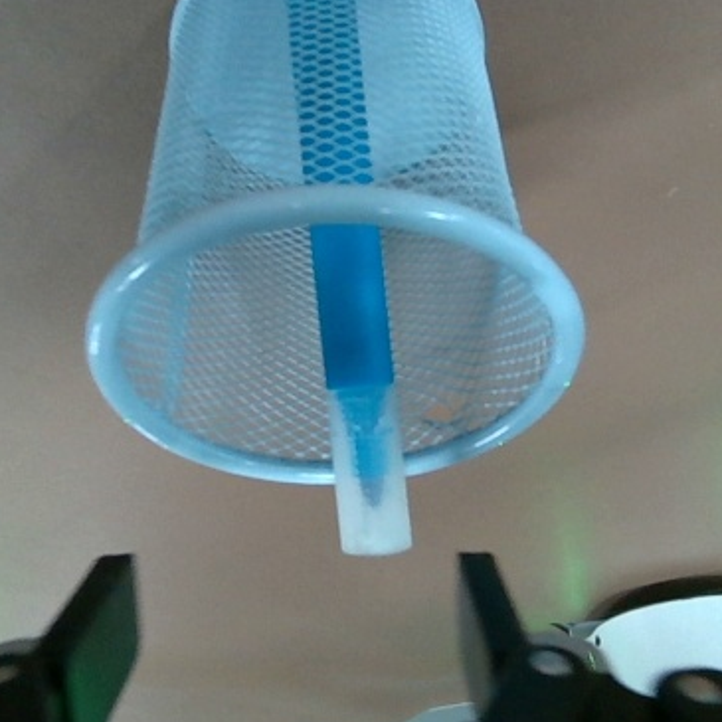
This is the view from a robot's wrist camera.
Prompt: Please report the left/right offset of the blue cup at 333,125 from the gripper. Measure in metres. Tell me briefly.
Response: For the blue cup at 333,125: 0.008m to the right.

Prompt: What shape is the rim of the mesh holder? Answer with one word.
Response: Round

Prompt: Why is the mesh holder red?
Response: It's light blue, not red.

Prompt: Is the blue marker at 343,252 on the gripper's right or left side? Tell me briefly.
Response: The answer is right.

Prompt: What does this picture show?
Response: A light blue mesh holder with a blue pen-like object with a clear cap in it is on a brownish surface, with dark gripper fingers at the bottom edge.

